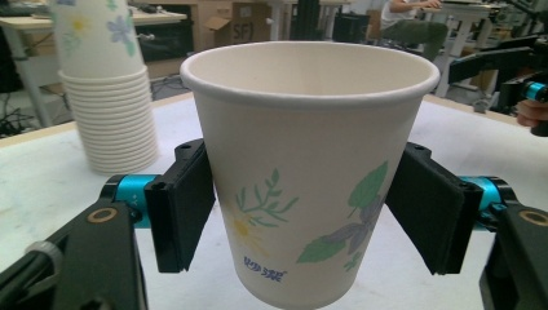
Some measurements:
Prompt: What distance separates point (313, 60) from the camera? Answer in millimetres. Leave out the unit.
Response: 110

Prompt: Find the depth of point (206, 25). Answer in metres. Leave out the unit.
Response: 2.55

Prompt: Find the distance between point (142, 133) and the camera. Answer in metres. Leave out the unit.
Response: 0.29

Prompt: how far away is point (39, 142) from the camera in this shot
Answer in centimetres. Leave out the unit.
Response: 33

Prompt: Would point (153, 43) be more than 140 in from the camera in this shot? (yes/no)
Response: No.

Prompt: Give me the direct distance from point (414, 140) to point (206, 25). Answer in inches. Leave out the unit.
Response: 101

